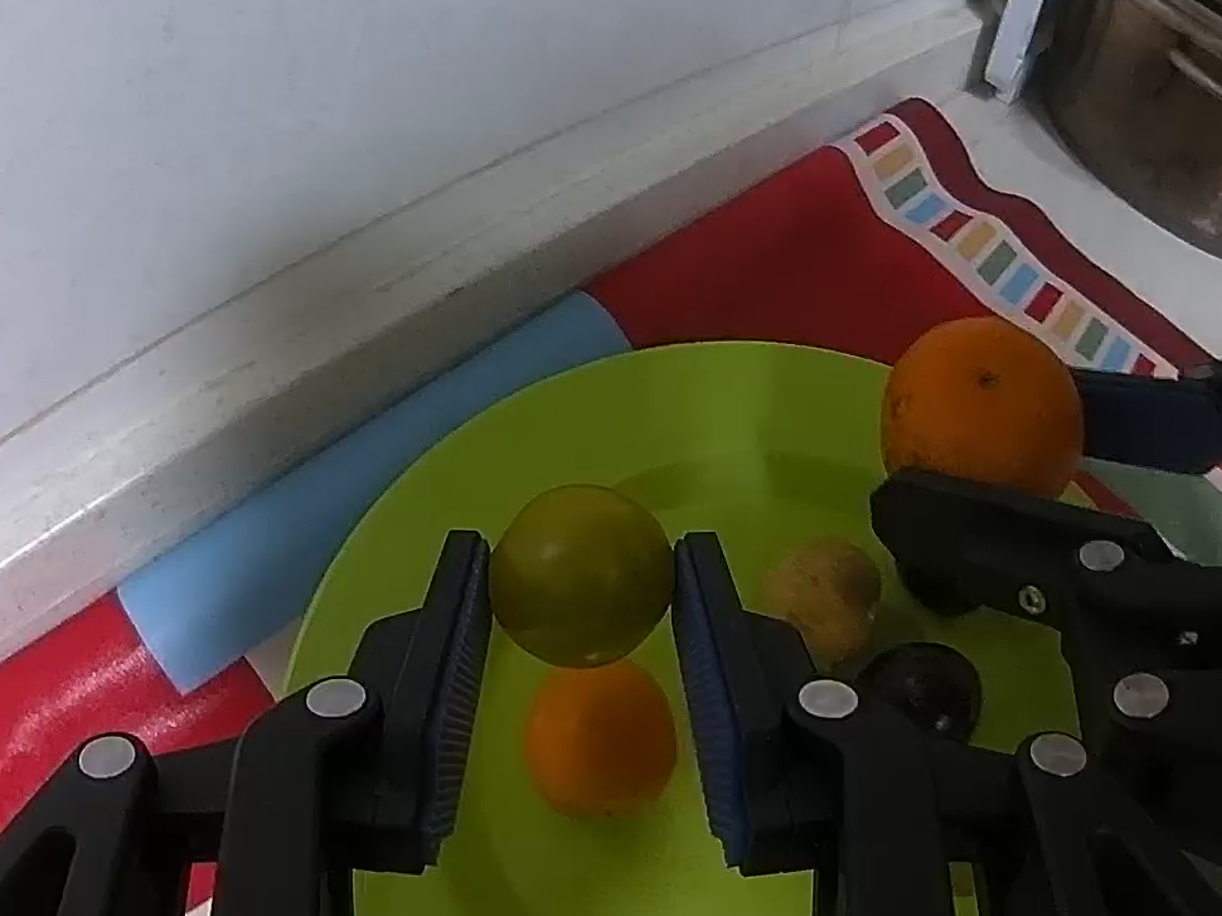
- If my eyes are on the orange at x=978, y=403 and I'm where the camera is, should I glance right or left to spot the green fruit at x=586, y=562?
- Left.
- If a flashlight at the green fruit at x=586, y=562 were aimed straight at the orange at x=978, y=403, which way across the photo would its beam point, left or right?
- Right.
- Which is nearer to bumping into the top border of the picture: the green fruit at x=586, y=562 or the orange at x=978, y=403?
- The orange.
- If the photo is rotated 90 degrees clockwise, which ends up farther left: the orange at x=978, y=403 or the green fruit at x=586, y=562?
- The green fruit.
